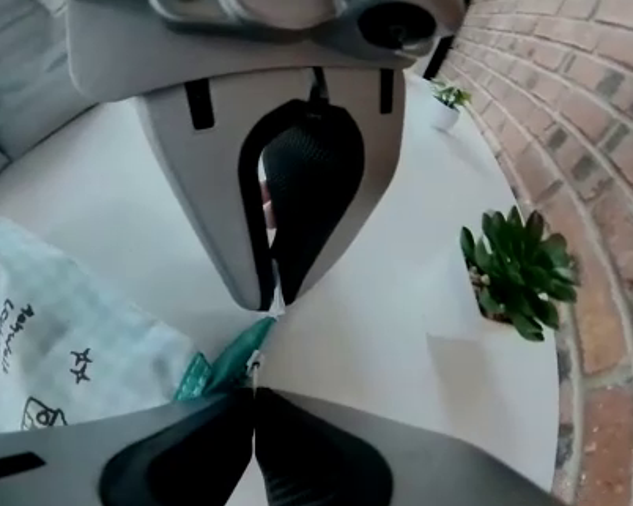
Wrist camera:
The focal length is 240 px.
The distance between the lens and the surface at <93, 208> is 118 mm.
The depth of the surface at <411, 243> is 192 mm.
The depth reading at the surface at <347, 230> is 124 mm.
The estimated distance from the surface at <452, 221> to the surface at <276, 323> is 205 mm.
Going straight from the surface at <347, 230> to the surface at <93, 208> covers 169 mm.
